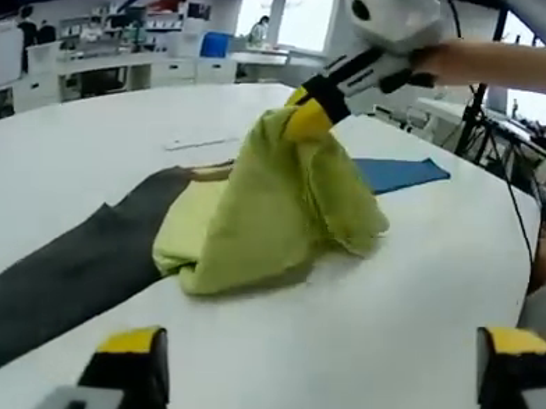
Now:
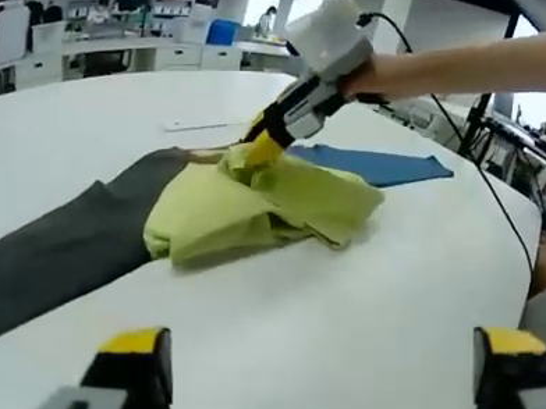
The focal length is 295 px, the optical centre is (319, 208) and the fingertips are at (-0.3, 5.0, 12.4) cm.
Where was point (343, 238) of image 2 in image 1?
[345, 247]
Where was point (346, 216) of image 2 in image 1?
[347, 225]
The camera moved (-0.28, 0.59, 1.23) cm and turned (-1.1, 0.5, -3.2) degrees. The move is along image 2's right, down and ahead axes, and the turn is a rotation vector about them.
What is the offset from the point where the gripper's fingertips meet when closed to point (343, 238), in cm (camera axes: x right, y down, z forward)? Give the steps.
Match in image 1: (345, 247)
Lens distortion: small
Corrected for the turn = (345, 247) rotated by (1.1, -0.5, 3.2) degrees = (340, 243)
Shift in y = 243 - 238 = 5 px, too small to triangulate
Estimated depth: about 31.7 cm
Right of the camera = (x - centre x) * depth / focal length = (343 - 319) * 31.7 / 295 = 2.6 cm
Down from the camera = (y - centre y) * depth / focal length = (238 - 208) * 31.7 / 295 = 3.2 cm
From the fingertips = (right, down, depth) - fingertips = (2.6, 3.2, 31.7) - (-0.3, 5.0, 12.4) = (2.9, -1.8, 19.3) cm
Between the fingers? no
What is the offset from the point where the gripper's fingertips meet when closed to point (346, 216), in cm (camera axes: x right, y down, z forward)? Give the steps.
Match in image 1: (347, 225)
Lens distortion: small
Corrected for the turn = (347, 225) rotated by (1.1, -0.5, 3.2) degrees = (344, 221)
Shift in y = 221 - 216 = 5 px, too small to triangulate
Estimated depth: about 34.1 cm
Right of the camera = (x - centre x) * depth / focal length = (346 - 319) * 34.1 / 295 = 3.1 cm
Down from the camera = (y - centre y) * depth / focal length = (216 - 208) * 34.1 / 295 = 0.9 cm
From the fingertips = (right, down, depth) - fingertips = (3.1, 0.9, 34.1) - (-0.3, 5.0, 12.4) = (3.4, -4.1, 21.7) cm
Between the fingers? no
